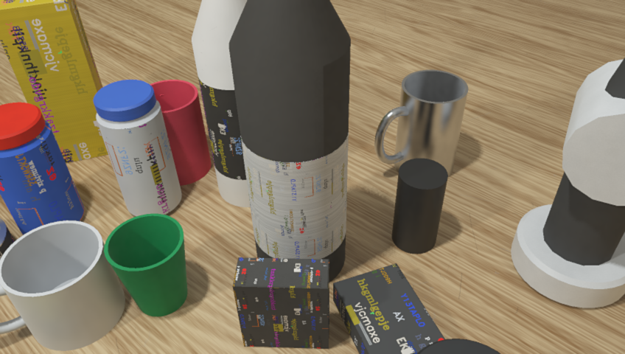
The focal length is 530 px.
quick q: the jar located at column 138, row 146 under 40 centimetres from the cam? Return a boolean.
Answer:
false
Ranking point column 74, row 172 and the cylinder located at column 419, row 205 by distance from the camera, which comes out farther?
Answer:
point column 74, row 172
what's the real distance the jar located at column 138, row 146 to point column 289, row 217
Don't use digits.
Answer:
eighteen centimetres
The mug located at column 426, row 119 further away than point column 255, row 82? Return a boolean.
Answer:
true
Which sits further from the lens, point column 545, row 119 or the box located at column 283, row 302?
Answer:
point column 545, row 119
